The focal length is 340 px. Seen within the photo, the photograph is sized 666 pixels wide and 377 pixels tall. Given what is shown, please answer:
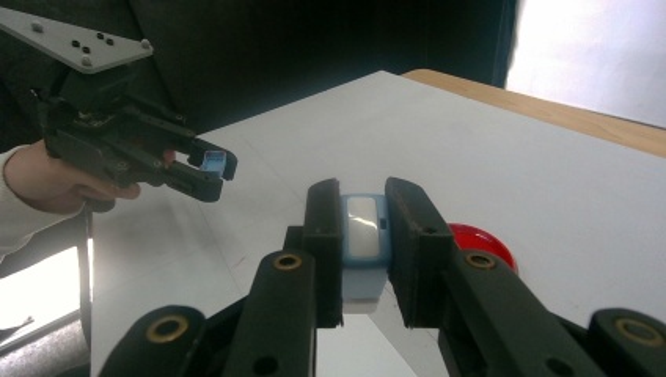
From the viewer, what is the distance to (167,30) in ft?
3.425

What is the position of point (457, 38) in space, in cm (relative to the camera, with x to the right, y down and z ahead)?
(49.7, -59.2, 134.4)

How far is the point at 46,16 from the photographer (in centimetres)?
90.7

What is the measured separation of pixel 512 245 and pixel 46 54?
0.351m

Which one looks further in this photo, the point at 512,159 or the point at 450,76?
the point at 450,76

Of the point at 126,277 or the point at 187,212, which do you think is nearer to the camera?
the point at 126,277

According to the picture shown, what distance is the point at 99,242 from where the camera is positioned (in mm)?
342

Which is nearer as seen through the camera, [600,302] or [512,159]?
[600,302]

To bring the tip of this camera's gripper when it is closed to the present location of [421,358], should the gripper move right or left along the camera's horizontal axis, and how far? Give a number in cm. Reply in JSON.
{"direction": "right", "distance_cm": 4.5}

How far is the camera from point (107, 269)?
31.0 cm

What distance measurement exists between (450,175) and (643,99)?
1492 mm

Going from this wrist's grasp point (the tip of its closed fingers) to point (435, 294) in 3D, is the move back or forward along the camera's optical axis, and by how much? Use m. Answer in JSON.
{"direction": "back", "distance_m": 0.044}

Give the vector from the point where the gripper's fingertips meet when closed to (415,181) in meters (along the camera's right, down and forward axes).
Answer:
(0.076, -0.013, 0.237)

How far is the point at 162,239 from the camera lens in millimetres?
332

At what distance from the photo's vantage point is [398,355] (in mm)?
209

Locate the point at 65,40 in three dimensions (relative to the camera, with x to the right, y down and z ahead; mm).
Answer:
(-166, -92, 210)

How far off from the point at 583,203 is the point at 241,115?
116.9cm

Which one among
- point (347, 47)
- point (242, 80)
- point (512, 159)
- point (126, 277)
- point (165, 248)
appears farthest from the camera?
point (347, 47)

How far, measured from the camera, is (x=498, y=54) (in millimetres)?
1285

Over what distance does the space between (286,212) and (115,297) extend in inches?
6.33

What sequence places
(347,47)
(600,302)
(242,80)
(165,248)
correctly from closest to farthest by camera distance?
(600,302), (165,248), (242,80), (347,47)

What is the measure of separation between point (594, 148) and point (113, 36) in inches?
17.46

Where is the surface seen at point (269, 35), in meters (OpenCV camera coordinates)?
(-0.222, -0.540, 1.202)

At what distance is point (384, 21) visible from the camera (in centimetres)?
138.1

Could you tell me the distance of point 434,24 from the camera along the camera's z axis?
138.4 cm

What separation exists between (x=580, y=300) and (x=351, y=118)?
0.347m

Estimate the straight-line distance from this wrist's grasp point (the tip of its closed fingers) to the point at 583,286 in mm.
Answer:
206
